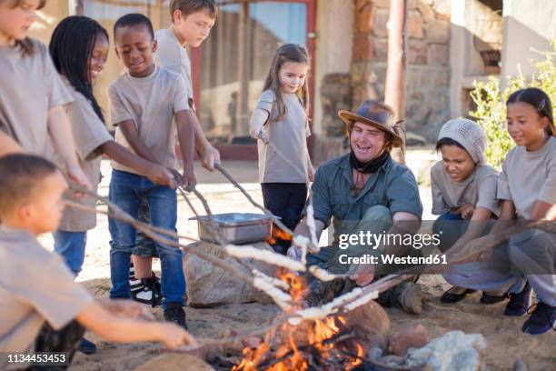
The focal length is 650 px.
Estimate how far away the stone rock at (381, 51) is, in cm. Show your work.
Edges: (380, 37), (379, 61)
True size ≈ 31.7 cm
Size in pixels = √((380 - 379)² + (61 - 37)²) = 24 px
Distance = focal length × true size / size in pixels = 650 × 31.7 / 24 = 858.5 cm
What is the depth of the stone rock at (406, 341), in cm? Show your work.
Edges: (388, 347), (427, 330)
True size ≈ 18.2 cm
Size in pixels = √((427 - 388)² + (347 - 330)²) = 43 px
Distance = focal length × true size / size in pixels = 650 × 18.2 / 43 = 275.1 cm
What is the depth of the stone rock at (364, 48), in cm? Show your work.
Edges: (361, 33), (361, 62)
True size ≈ 38.3 cm
Size in pixels = 62 - 33 = 29 px
Distance = focal length × true size / size in pixels = 650 × 38.3 / 29 = 858.4 cm
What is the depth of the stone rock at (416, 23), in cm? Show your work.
Edges: (415, 10), (415, 38)
True size ≈ 36.7 cm
Size in pixels = 38 - 10 = 28 px
Distance = focal length × true size / size in pixels = 650 × 36.7 / 28 = 852.0 cm
